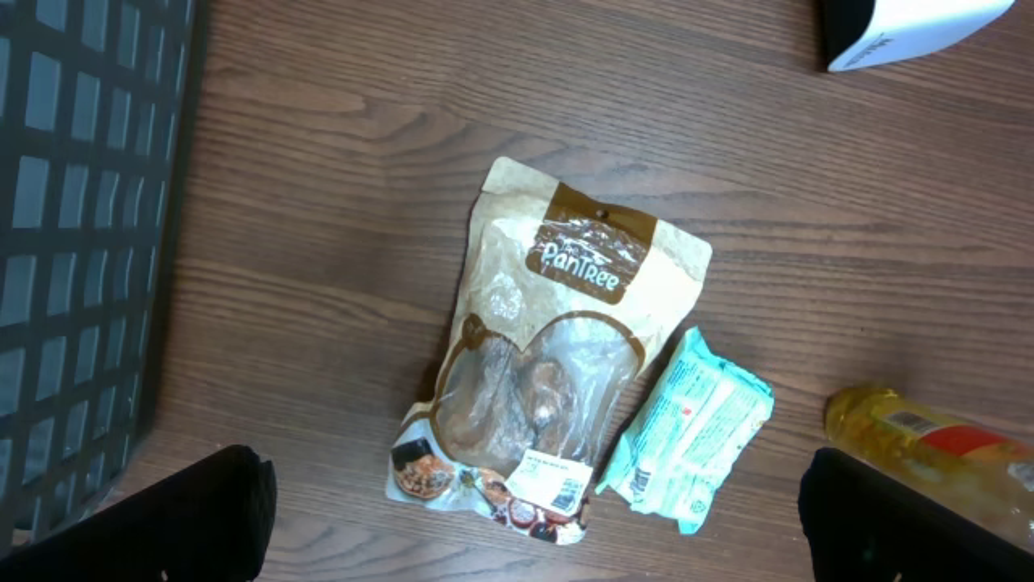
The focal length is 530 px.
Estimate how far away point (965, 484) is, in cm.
27.6
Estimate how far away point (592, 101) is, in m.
0.343
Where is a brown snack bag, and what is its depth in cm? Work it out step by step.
Location: (584, 272)
Edges: (494, 519), (602, 204)
Size in the image = √((602 − 494)² + (519 − 204)²) = 333 px
Real size ≈ 21.5 cm
Distance = focal length × real size / size in the image = 530 × 21.5 / 333 = 34.2 cm
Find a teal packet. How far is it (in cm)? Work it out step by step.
Location: (701, 417)
Edges: (642, 511), (734, 364)
Size in the image = √((734 − 642)² + (511 − 364)²) = 173 px
Real size ≈ 11.6 cm
Distance = focal length × real size / size in the image = 530 × 11.6 / 173 = 35.5 cm
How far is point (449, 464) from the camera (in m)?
0.329
